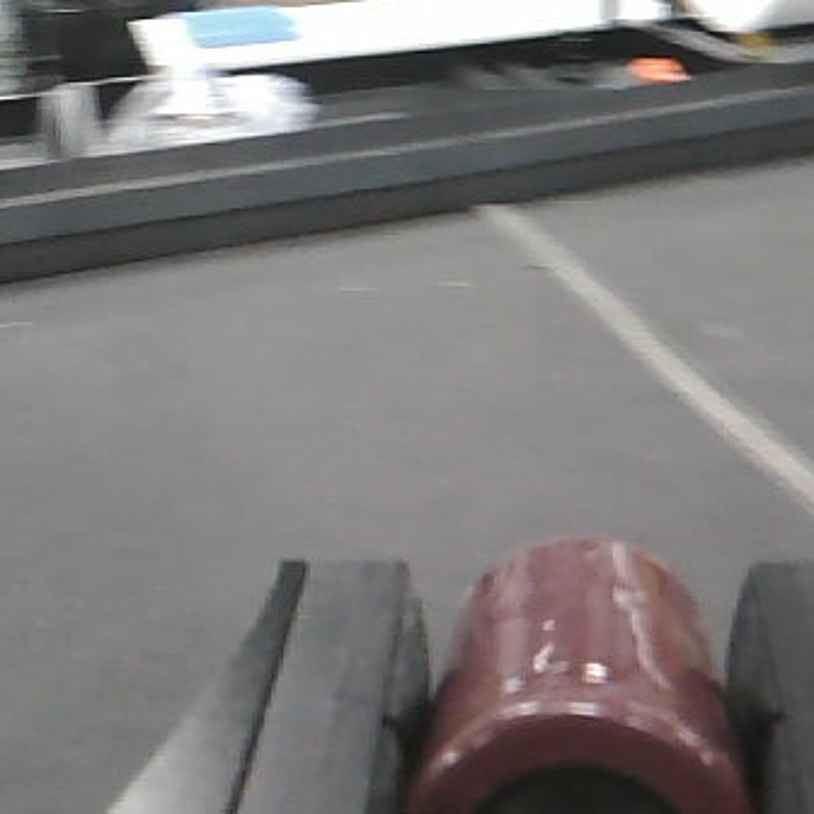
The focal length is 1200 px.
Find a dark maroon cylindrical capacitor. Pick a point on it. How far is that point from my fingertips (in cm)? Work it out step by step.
Where the fingertips would meet: at (573, 622), depth ≈ 12.0 cm
Dark maroon cylindrical capacitor: at (582, 781), depth ≈ 8.3 cm
Forward = object depth - fingertip depth = 8.3 - 12.0 = -3.7 cm
Right of the fingertips ≈ 0.1 cm
Down from the fingertips ≈ 0.2 cm
Straight-line distance = sqrt(forward^2 + right^2 + down^2) = sqrt((-3.7)^2 + 0.1^2 + 0.2^2) = 3.7 cm
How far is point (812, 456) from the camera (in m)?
0.86
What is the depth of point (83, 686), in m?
0.61
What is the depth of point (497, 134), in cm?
127.5
